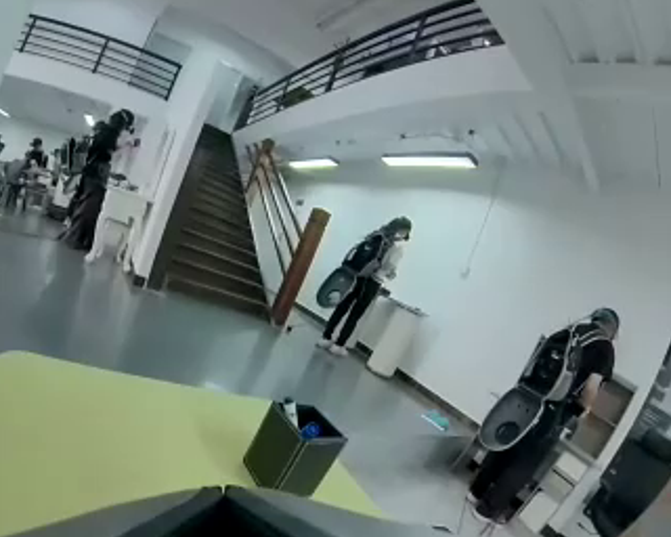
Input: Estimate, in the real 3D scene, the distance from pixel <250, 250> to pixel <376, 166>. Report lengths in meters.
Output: The Euclidean distance from pixel <250, 250> to pixel <376, 166> measures 2.14 m.
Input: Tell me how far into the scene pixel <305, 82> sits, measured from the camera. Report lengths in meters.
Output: The picture puts pixel <305, 82> at a depth of 5.07 m.
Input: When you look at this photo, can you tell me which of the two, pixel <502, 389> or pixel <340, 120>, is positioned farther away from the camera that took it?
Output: Comparing pixel <502, 389> with pixel <340, 120>, the object at greater depth is pixel <340, 120>.
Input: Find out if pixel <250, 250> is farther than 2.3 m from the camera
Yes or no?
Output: Yes.
